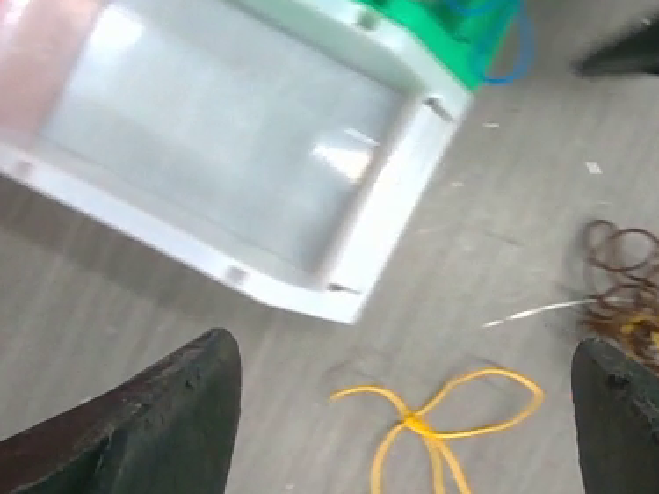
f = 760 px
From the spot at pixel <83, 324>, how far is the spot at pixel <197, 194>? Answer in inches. Approximately 3 in.
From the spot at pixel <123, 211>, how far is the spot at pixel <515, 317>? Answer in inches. Approximately 8 in.
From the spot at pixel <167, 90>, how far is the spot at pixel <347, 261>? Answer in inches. Approximately 5 in.
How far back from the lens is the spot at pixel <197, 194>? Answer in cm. Approximately 38 cm.
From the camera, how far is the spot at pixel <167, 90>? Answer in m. Approximately 0.37 m.
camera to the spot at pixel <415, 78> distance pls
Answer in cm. Approximately 32 cm.
